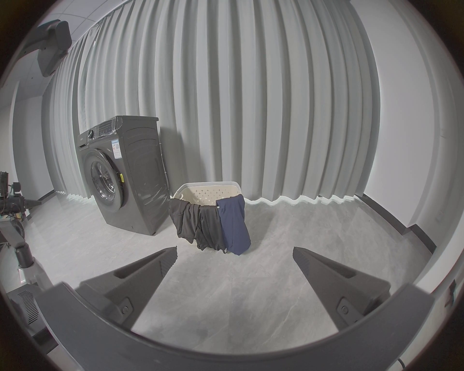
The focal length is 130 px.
Order the basket and the navy garment located at (235, 236) by distance to the camera: which is closest? Tell me briefly.
Answer: The navy garment, by the look of it.
To pick up the navy garment located at (235, 236), how wide is it across? Use inches. Tell me briefly.
Answer: About 4.8 in.
Depth of the dark grey washing machine from the viewer? Use inches. Tell me briefly.
Answer: It's roughly 21.6 in from the lens.
